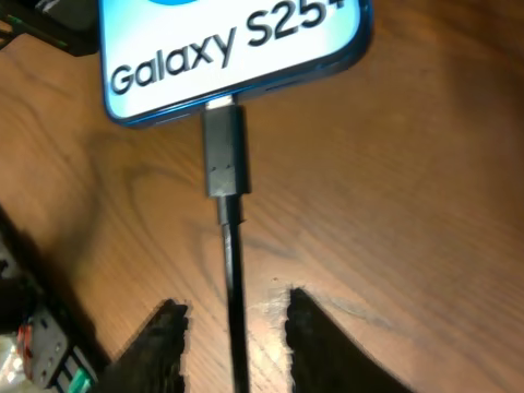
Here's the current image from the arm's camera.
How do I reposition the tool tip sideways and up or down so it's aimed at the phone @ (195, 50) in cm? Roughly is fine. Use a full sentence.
The lateral and vertical move bringing the gripper in line with the phone is 1cm to the left and 7cm up.
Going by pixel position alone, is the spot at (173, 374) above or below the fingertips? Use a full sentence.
The spot at (173, 374) appears below the fingertips in the shot.
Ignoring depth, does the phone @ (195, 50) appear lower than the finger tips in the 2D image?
No.
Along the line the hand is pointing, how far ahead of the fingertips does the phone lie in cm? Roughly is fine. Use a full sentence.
Ignoring sideways offset, the phone is ahead of the fingertips along the tool axis by 3cm.
